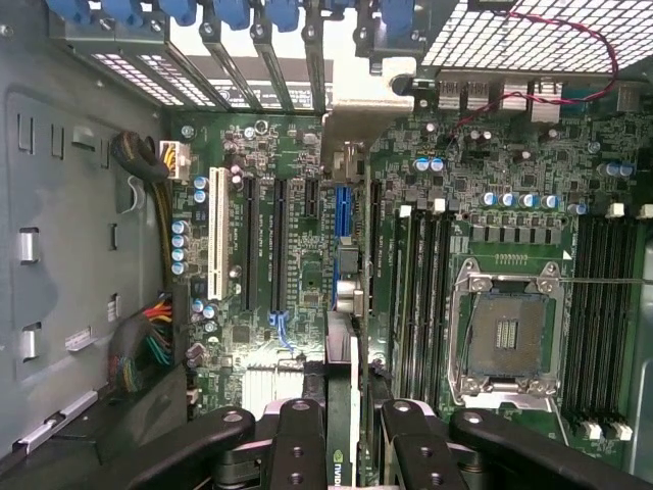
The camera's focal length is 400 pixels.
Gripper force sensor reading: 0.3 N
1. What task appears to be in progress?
Installing or removing a computer expansion card
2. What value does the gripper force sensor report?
0.3 N
3. Depth-wise, which is further back, the bare CPU socket at (507, 332) or the point at (68, 71)?
bare CPU socket at (507, 332)
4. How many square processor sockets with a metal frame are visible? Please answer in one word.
One
5. How far is the point at (538, 37) located from the bare CPU socket at (507, 332)? Answer in mm.
182
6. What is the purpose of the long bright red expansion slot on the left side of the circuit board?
The long, light-coloured expansion slot on the left side of the board is white, not red.
7. Tell me by how much the point at (624, 424) is farther from the camera than the point at (582, 32). Answer in mm.
97
8. please estimate depth for the point at (93, 158)
Answer in mm.
194
